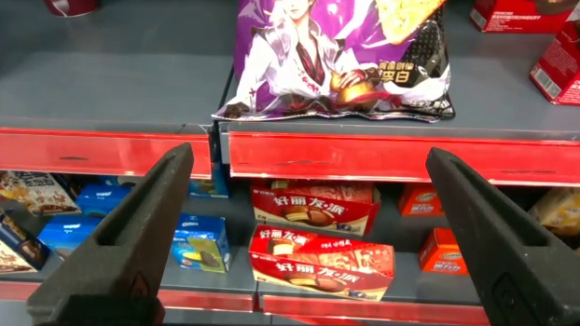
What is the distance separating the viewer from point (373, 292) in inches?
19.69

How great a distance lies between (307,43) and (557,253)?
17.6 cm

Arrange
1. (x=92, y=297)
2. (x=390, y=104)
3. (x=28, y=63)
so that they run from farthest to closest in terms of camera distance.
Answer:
(x=28, y=63) > (x=390, y=104) > (x=92, y=297)

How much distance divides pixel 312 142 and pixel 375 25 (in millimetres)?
94

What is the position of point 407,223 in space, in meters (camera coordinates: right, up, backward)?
(0.239, -0.123, -0.619)

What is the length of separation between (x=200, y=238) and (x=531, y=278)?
0.464 meters

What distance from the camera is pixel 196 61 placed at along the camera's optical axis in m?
0.318

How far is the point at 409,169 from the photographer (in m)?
0.252

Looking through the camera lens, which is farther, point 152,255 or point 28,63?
point 28,63

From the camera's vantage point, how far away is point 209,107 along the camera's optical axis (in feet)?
0.864

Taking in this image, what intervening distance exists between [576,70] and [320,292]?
444mm

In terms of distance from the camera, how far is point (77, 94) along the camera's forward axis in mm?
281

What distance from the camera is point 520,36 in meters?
0.349

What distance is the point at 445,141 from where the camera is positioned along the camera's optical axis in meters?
0.247

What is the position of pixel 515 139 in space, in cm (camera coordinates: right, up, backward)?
(18.2, 1.9, -24.6)

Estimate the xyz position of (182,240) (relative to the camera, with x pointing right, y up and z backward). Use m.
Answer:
(-0.173, -0.126, -0.489)

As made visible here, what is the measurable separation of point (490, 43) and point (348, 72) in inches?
9.25

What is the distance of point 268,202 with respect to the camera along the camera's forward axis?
57.9 cm

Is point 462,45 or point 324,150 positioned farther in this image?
point 462,45

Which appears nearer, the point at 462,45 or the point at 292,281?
the point at 462,45

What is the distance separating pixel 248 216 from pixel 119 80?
1.301ft

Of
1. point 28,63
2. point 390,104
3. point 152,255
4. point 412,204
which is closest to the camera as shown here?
point 152,255

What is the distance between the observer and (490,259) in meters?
0.082
